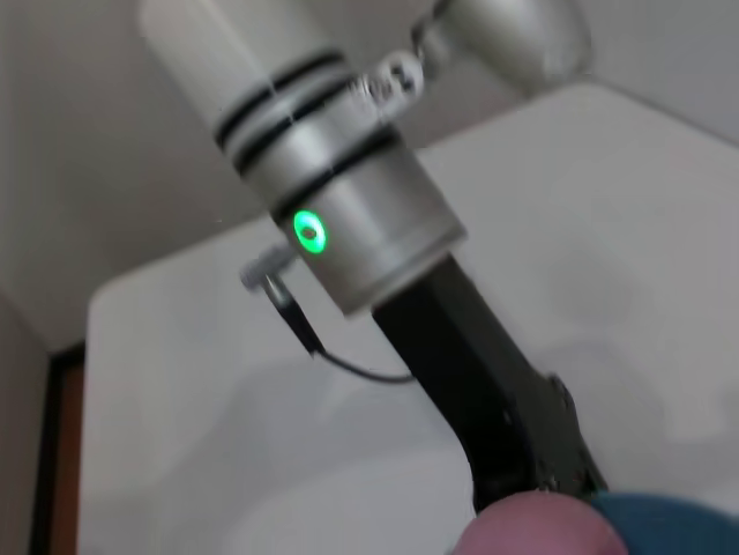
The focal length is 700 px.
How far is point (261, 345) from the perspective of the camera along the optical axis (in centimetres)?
57.5

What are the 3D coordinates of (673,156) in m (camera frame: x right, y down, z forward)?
(0.254, -0.105, 0.604)

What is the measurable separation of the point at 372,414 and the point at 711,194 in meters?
0.32

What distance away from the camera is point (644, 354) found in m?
0.45

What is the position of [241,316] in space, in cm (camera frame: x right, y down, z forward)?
(-11.9, 3.3, 61.6)

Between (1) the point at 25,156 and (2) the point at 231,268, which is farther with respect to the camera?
(1) the point at 25,156

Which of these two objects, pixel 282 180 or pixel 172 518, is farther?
pixel 172 518

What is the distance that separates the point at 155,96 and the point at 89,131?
14.3cm

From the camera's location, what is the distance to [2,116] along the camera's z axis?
3.922 ft

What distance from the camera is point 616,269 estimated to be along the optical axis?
0.52 m

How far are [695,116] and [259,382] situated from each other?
436 millimetres

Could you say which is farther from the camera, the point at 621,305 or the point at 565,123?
the point at 565,123

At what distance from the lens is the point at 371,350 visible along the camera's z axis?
1.735 feet

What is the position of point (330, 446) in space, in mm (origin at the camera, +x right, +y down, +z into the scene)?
(-31, 112, 467)

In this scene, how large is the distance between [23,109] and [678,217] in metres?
1.08

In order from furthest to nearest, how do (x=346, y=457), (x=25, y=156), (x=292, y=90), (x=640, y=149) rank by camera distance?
(x=25, y=156) > (x=640, y=149) > (x=346, y=457) > (x=292, y=90)

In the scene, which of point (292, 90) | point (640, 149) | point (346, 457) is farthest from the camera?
point (640, 149)

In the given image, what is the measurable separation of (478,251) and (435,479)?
0.732ft

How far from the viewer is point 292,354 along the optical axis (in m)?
0.55

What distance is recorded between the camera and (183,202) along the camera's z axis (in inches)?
51.00

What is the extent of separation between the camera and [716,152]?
58.7 centimetres

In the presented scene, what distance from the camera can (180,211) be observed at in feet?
4.30

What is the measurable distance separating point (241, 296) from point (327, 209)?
1.277ft
